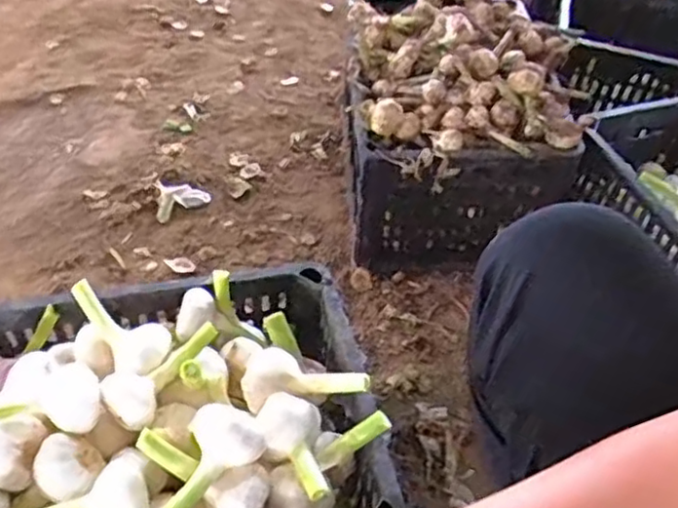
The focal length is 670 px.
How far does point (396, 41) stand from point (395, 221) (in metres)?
0.303

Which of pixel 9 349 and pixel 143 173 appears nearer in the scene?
pixel 9 349

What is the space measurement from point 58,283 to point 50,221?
5.12 inches

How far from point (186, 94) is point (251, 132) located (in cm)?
16.7

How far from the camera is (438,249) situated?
104.8 centimetres

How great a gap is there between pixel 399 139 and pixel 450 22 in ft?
0.740

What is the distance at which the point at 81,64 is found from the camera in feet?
4.591

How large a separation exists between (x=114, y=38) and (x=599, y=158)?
1.068 meters

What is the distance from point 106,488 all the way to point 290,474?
5.72 inches

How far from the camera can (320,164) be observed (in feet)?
4.100

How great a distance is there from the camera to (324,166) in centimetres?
124.6

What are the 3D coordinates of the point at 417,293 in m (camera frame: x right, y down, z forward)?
(0.121, 0.062, 1.035)

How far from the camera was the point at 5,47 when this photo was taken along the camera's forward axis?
1410mm

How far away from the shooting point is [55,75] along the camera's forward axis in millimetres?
1369

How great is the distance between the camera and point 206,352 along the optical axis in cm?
63.0

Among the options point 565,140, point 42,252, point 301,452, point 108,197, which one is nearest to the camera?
point 301,452

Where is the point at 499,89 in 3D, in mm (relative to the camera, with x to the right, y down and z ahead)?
(223, -228, 950)

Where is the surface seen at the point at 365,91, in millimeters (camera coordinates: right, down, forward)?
(38, -232, 981)

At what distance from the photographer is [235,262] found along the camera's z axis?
3.413 ft

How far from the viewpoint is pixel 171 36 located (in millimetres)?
1534

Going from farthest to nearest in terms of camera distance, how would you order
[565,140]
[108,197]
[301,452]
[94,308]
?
[108,197]
[565,140]
[94,308]
[301,452]

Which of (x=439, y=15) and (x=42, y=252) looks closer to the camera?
(x=42, y=252)

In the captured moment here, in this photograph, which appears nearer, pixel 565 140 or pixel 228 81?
pixel 565 140
